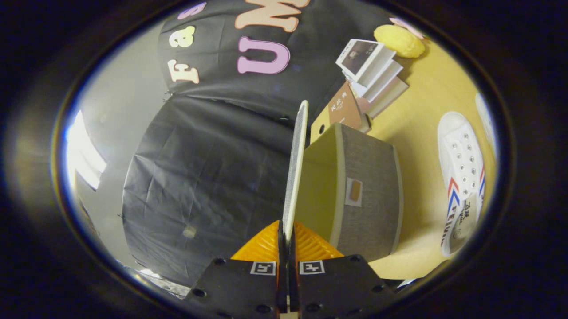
How far is the storage box at (355, 195) from where the picture was taken? around 18.5 centimetres
When you look at this photo, can you tell me which of the two, the point at (315, 238) or the point at (234, 65), is positioned farther away from the camera that took it? the point at (234, 65)
What's the distance between the point at (292, 120) and the storage box at (355, 195)? around 98.7 centimetres
Determine whether the point at (364, 188) is located at a distance greater than 47 centimetres from the camera. Write 1 for yes and 0 for no. 0
